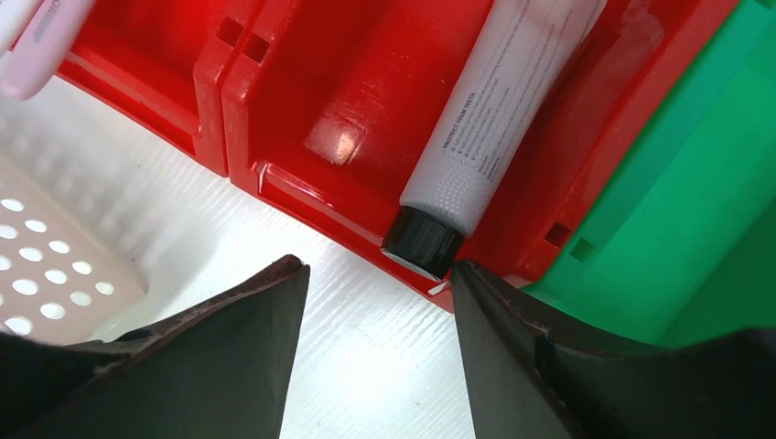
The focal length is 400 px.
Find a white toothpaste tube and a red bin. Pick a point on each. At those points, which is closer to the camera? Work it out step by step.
White toothpaste tube: at (485, 128), depth ≈ 13.5 cm
Red bin: at (302, 101), depth ≈ 16.9 cm
Compare the depths: 13.5 < 16.9
Answer: white toothpaste tube
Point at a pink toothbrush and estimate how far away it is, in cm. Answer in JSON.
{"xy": [27, 46], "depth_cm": 15.1}
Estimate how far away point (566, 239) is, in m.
0.13
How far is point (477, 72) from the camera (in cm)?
14.1
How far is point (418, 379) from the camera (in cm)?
22.7
